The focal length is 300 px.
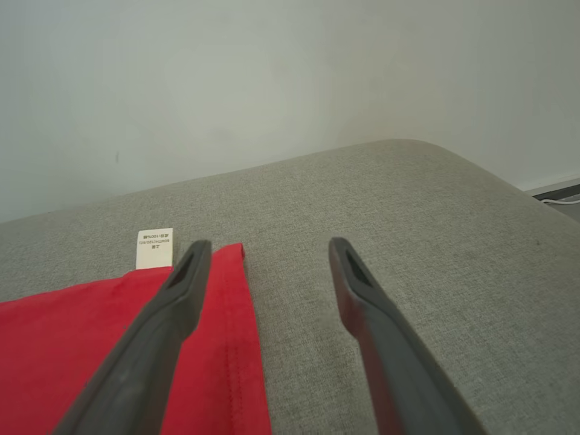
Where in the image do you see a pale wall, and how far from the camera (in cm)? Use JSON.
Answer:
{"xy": [255, 79], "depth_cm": 43.5}

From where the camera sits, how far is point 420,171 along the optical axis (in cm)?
31.4

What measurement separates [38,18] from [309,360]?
47.8 cm

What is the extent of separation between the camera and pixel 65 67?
367 millimetres

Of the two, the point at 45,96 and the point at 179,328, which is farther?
the point at 45,96

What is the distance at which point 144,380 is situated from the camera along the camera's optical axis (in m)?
0.06

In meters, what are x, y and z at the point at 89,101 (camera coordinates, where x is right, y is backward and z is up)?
(-0.279, -0.396, 0.161)

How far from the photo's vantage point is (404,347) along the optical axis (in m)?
0.07

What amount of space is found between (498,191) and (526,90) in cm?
40.8

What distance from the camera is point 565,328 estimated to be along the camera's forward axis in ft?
0.53

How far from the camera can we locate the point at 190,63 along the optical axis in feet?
1.32

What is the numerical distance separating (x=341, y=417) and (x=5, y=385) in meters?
0.18

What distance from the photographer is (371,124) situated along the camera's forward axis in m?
0.52

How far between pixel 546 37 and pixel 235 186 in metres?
0.58

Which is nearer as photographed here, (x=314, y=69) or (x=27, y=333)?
(x=27, y=333)

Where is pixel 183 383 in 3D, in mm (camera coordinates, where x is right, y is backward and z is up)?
(-53, -145, -83)

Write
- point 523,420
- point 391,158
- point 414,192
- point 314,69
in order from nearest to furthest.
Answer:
point 523,420 < point 414,192 < point 391,158 < point 314,69

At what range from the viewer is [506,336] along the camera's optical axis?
0.527 feet
